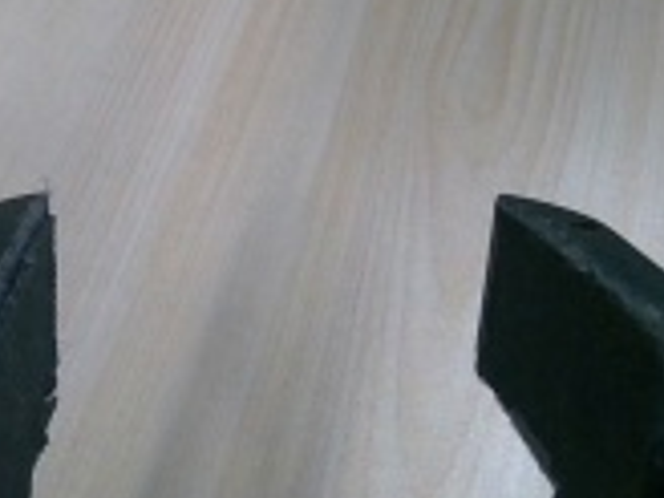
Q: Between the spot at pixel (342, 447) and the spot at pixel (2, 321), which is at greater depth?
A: spot at pixel (342, 447)
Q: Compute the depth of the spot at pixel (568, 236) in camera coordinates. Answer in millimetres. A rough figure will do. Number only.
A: 97
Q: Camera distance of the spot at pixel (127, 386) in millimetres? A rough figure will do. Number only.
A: 179
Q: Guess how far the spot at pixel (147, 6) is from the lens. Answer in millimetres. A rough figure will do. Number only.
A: 225
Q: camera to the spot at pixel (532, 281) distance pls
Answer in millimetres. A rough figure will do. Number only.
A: 99
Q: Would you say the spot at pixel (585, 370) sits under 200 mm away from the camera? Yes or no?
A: Yes
